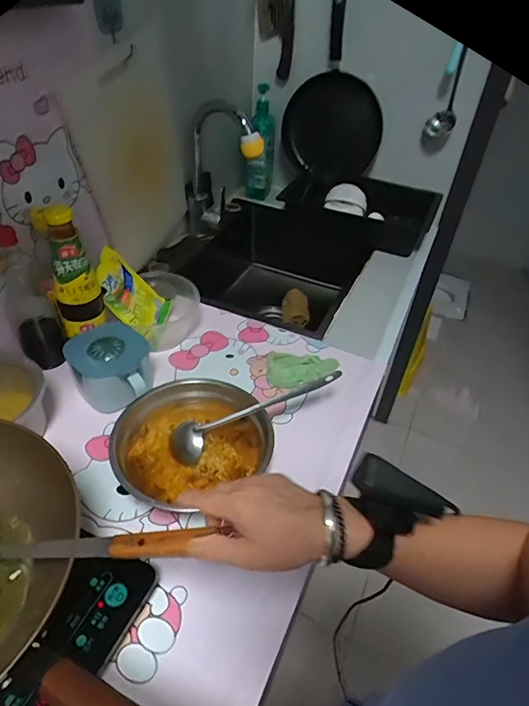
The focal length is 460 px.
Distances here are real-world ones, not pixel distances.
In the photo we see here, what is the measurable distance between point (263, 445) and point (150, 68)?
0.68 meters

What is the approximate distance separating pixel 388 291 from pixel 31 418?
0.94m

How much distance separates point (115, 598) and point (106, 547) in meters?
0.10

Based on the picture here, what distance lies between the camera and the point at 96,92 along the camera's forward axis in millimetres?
737

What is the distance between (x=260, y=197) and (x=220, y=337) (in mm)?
652

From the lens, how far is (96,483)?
2.067 feet

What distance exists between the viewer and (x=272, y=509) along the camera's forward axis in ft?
1.17

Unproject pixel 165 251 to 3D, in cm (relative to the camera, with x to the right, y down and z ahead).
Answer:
(-23.9, -24.4, 111.6)

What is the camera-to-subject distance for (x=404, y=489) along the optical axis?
35.8cm

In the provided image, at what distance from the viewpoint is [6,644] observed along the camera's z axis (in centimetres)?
44.3

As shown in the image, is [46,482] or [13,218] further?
[13,218]

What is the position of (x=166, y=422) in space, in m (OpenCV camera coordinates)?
(-0.143, 0.101, 0.674)

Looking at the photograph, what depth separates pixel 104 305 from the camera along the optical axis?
0.75m

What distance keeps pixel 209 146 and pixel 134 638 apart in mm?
1067

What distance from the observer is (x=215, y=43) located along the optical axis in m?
1.16

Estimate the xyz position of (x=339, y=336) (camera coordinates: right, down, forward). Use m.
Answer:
(0.244, -0.053, 1.508)

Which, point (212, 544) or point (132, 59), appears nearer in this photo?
point (212, 544)

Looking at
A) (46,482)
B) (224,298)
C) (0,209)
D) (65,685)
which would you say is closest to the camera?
(65,685)

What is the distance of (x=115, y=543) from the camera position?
0.42 m

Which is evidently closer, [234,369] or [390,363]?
[234,369]

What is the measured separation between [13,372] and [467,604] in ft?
2.15

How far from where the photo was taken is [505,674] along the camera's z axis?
21.5 centimetres

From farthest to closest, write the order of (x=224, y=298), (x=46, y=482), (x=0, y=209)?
(x=224, y=298) > (x=0, y=209) > (x=46, y=482)
